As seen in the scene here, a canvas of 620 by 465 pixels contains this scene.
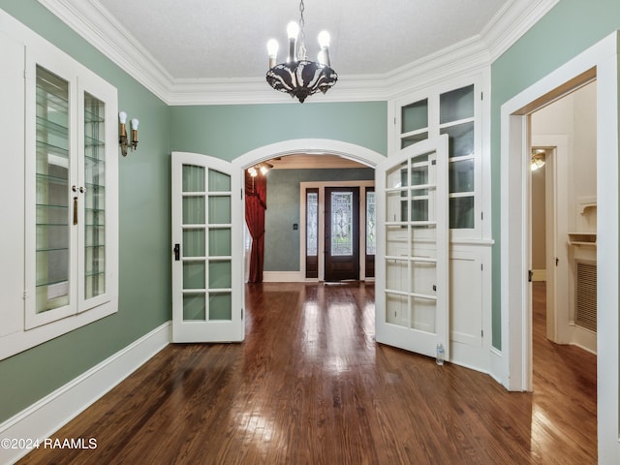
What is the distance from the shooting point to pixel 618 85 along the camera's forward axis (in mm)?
1528

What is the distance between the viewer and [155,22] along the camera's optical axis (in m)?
2.51

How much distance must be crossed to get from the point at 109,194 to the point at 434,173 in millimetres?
2877

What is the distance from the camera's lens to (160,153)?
3398 millimetres

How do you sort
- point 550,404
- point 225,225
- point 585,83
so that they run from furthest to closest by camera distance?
point 225,225 → point 550,404 → point 585,83

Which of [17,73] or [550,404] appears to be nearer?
[17,73]

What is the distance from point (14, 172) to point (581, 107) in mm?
4851

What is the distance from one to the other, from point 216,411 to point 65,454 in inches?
33.1

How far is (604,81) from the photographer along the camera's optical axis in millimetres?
1593

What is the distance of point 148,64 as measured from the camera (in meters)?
3.03

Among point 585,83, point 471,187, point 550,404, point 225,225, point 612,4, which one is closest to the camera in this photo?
point 612,4

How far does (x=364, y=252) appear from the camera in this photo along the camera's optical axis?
25.1 ft

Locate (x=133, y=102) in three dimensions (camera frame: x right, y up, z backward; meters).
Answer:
(-1.63, 1.20, -2.93)

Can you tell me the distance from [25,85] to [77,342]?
1.66 metres

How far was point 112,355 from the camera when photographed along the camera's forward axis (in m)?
2.61

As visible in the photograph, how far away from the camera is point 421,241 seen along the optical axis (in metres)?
3.18

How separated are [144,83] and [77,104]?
106 cm

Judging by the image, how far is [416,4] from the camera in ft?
7.55

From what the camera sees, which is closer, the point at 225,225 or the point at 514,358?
the point at 514,358

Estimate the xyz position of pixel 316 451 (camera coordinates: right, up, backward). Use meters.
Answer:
(0.04, -1.24, -1.79)

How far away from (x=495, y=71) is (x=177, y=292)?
3.71 m

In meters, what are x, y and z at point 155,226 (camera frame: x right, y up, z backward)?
(-1.60, 0.07, -3.28)

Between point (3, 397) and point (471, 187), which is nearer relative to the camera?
point (3, 397)
